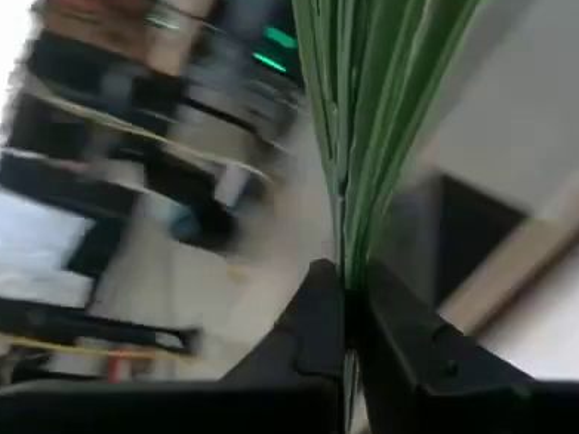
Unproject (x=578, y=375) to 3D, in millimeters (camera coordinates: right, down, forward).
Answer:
(195, 107, 318)

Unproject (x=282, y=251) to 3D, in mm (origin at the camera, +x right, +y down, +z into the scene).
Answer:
(-39, 187, 2672)

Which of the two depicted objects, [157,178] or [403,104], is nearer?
[403,104]

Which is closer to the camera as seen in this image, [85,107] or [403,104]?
[403,104]

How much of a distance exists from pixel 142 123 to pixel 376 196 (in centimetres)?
321.1

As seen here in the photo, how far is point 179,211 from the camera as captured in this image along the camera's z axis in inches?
118.92

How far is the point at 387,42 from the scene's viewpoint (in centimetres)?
8.2

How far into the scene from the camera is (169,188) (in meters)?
3.11

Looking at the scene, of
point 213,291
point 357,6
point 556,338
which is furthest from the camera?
point 213,291

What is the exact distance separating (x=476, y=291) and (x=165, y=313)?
4055 millimetres

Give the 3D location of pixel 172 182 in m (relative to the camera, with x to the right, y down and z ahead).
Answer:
(-0.766, -0.225, 3.170)

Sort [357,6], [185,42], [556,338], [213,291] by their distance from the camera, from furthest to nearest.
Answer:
1. [213,291]
2. [185,42]
3. [556,338]
4. [357,6]

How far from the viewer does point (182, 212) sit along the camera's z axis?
302.3 centimetres

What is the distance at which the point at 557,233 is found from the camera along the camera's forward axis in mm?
349

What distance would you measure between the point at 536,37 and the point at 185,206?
88.72 inches

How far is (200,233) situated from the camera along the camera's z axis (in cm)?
307.2

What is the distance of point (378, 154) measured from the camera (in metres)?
0.09

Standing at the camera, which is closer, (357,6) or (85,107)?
(357,6)

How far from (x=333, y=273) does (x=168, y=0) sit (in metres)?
3.12

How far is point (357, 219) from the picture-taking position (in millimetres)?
95

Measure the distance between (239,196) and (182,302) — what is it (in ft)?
3.77

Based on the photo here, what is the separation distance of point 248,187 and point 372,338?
3143mm

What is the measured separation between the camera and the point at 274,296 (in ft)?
8.57
